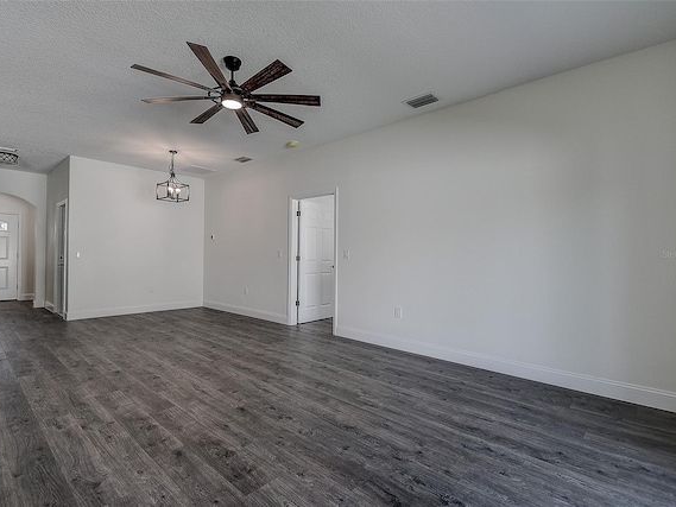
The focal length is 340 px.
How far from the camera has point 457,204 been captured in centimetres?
390

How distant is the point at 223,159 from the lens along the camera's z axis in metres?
6.01

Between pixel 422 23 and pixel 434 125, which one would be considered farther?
pixel 434 125

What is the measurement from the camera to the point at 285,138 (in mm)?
4932

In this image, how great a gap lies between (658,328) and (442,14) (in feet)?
9.75

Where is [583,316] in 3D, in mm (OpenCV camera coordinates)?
(2210, 567, 3120)

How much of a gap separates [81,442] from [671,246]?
456cm

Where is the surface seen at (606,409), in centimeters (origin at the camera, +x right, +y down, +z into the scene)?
(217, 126, 281)

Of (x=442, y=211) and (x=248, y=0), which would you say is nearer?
(x=248, y=0)

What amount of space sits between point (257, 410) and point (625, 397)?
10.1 feet

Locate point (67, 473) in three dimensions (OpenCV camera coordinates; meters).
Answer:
(-1.53, 1.24, 1.83)

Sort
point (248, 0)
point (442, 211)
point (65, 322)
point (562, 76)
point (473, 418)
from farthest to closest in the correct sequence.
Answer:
point (65, 322)
point (442, 211)
point (562, 76)
point (473, 418)
point (248, 0)

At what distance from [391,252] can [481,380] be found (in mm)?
1820

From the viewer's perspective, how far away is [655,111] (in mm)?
2852

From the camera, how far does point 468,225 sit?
3.81 m

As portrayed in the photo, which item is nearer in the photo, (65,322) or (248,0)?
(248,0)

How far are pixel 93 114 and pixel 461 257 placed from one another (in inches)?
185

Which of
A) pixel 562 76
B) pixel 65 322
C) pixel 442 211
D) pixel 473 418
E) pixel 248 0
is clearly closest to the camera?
pixel 248 0

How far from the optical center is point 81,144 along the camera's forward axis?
5072 mm

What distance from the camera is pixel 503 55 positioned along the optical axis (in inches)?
114

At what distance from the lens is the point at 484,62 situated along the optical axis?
301 centimetres

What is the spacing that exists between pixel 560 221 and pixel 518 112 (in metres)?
1.19

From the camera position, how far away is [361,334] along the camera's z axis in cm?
476
